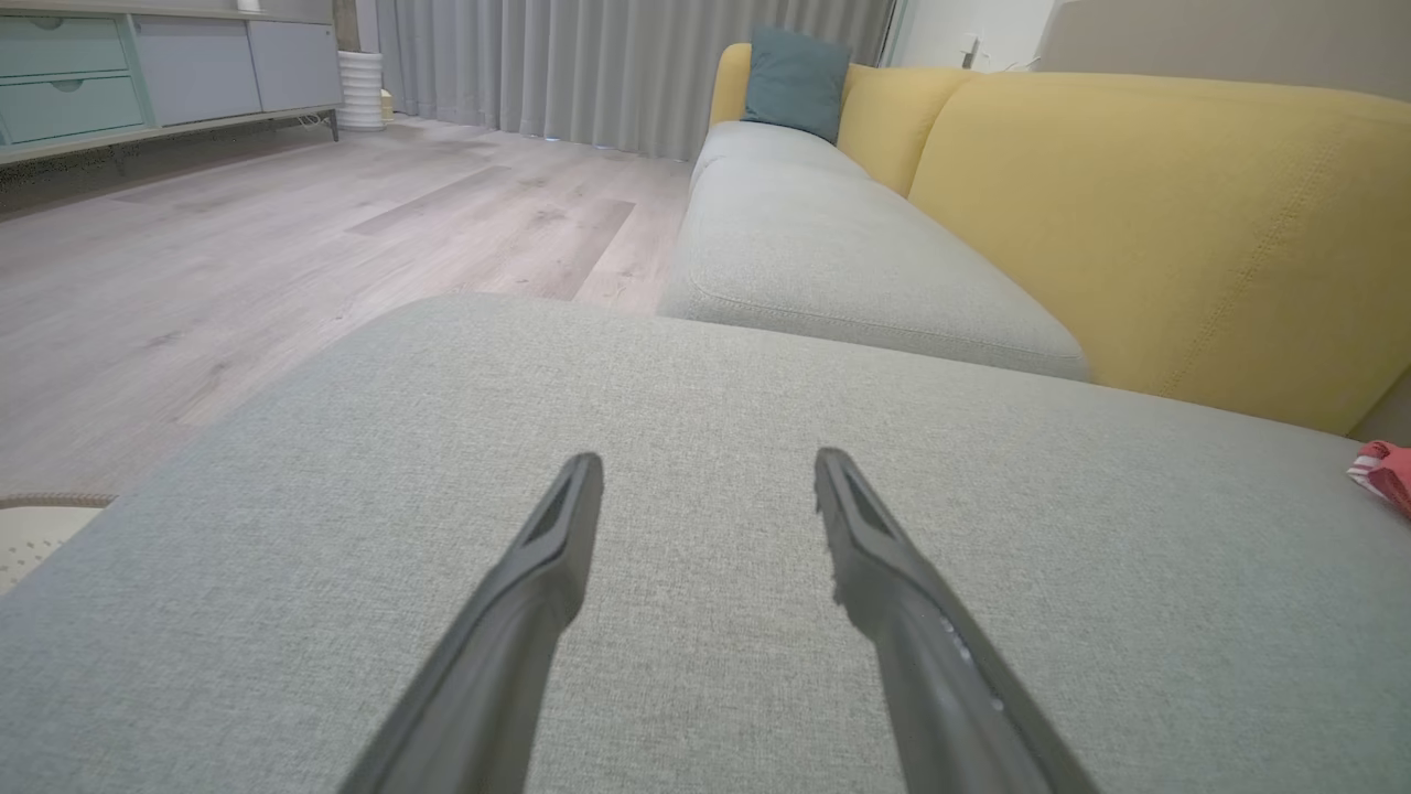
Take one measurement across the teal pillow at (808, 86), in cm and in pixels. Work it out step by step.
Actual size ≈ 43.5 cm
Opposite edges: (750, 77), (841, 92)
Apparent size = √((841 - 750)² + (92 - 77)²) = 92 px
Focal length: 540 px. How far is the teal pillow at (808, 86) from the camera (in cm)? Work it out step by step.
Distance = focal length × actual size / apparent size = 540 × 43.5 / 92 = 255.3 cm
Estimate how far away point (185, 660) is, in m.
0.181
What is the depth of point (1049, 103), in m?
0.959
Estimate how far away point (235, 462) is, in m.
0.266
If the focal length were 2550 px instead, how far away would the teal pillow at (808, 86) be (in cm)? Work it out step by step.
Distance = focal length × actual size / apparent size = 2550 × 43.5 / 92 = 1205.7 cm
